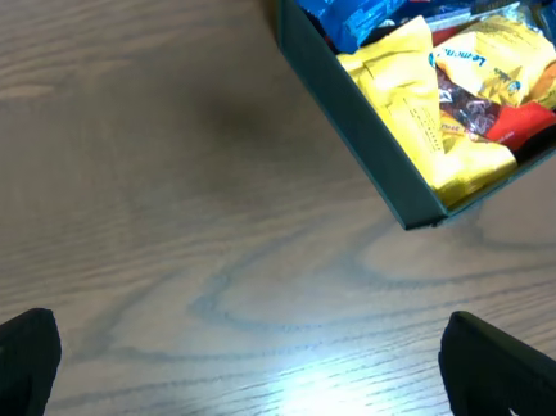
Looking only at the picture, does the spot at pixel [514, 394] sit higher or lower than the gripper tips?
lower
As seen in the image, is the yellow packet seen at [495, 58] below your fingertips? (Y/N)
N
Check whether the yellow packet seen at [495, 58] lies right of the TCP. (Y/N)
Y
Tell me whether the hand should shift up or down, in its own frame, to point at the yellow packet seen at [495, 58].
up
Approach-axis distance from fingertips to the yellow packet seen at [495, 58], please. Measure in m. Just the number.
0.205
